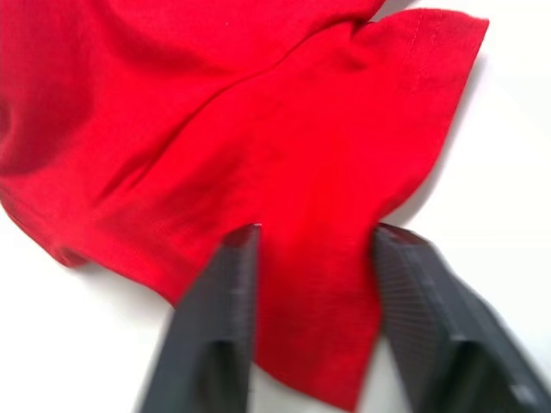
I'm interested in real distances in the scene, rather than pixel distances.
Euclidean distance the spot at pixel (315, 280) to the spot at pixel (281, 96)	6.1 centimetres.
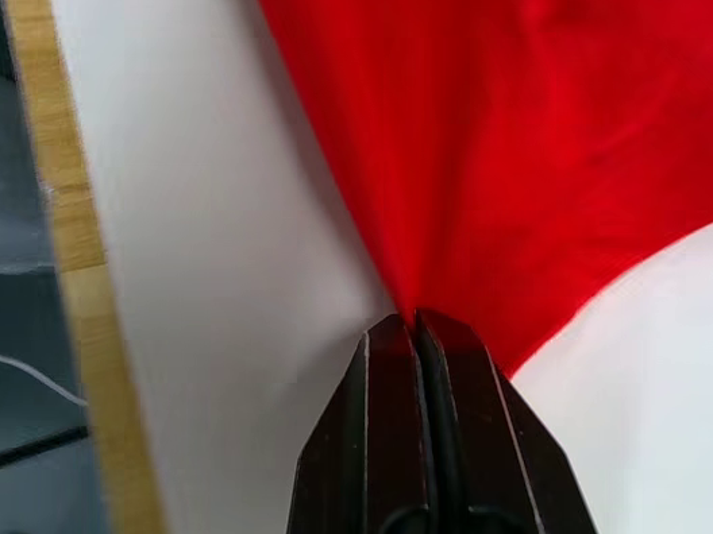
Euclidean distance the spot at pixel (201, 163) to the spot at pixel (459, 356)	6.3 centimetres.
